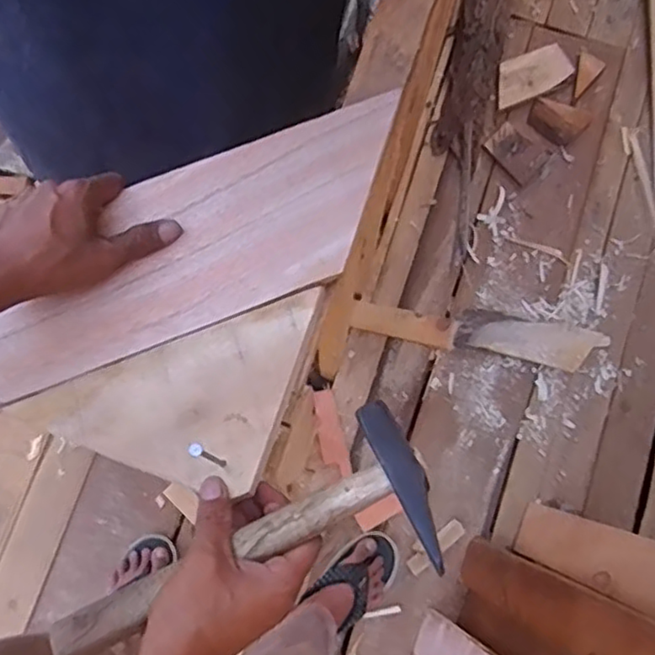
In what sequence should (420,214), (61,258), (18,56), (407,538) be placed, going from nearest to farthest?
(61,258), (18,56), (407,538), (420,214)

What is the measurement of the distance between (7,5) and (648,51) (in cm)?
128.7

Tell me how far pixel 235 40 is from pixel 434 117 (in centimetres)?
74.3

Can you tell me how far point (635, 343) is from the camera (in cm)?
125.2

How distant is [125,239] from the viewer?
45.5cm

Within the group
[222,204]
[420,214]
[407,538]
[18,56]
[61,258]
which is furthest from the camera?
[420,214]

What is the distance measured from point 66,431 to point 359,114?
315mm

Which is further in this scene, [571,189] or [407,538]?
[571,189]

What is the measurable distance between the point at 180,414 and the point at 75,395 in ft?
0.26

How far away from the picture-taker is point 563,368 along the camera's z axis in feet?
4.04

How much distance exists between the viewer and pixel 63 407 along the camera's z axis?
45.8cm

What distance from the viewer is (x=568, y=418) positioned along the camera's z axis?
1.22 metres

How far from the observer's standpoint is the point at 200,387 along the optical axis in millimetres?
451

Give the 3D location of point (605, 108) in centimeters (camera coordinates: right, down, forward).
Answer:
(57.0, -44.9, 133.1)

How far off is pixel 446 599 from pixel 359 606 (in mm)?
160

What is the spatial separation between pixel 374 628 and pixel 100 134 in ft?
3.03

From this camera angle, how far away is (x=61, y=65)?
0.59 m

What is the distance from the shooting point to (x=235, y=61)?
687mm

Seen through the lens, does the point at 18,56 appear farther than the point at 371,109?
Yes

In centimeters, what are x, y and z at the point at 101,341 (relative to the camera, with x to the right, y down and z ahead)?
(-16.1, 1.0, 46.5)

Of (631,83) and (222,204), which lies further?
(631,83)

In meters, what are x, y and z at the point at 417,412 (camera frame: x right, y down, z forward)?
(0.168, 0.159, 1.216)

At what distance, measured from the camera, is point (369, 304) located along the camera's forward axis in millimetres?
1230
